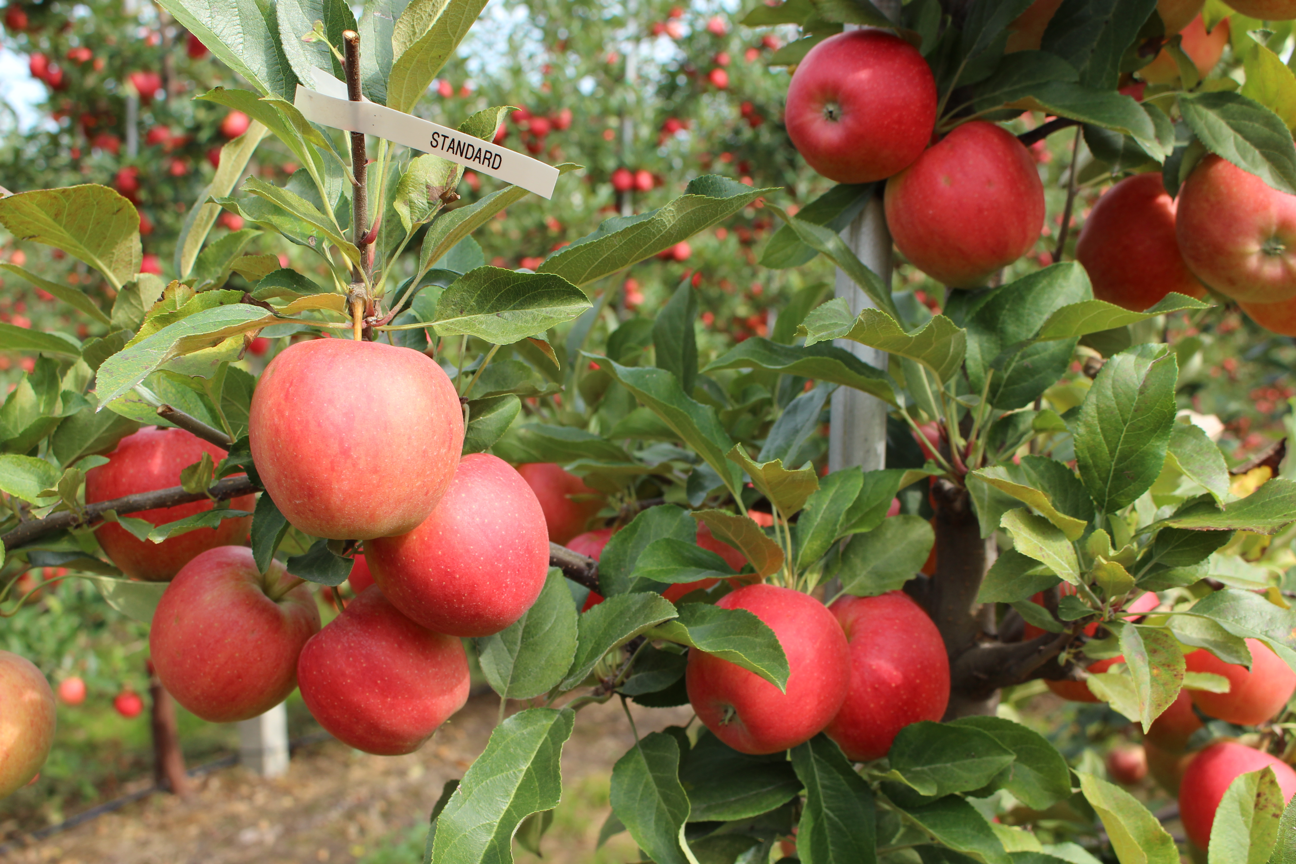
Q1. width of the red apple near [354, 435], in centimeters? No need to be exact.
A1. 7 centimeters

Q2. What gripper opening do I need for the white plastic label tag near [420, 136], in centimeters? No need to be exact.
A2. 1 centimeter

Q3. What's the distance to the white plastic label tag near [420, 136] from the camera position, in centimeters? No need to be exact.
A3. 38 centimeters

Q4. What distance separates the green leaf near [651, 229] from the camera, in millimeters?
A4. 410 millimeters

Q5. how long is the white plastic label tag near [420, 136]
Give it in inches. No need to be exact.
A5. 4 inches

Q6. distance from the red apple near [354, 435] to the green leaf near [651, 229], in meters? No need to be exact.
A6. 0.14 meters

